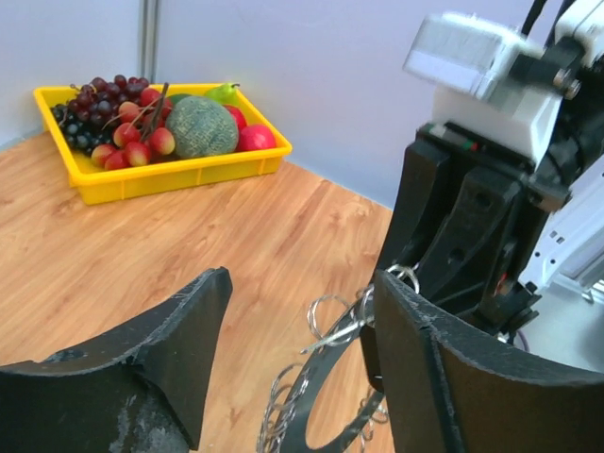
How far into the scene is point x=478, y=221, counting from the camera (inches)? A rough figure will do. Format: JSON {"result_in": 7}
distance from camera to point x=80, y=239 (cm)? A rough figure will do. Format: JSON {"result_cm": 54}
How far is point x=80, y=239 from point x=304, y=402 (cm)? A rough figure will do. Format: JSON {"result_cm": 47}
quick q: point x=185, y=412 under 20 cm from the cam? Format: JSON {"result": true}
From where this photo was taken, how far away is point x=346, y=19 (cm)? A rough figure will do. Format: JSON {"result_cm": 72}
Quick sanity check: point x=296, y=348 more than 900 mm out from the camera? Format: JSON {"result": false}
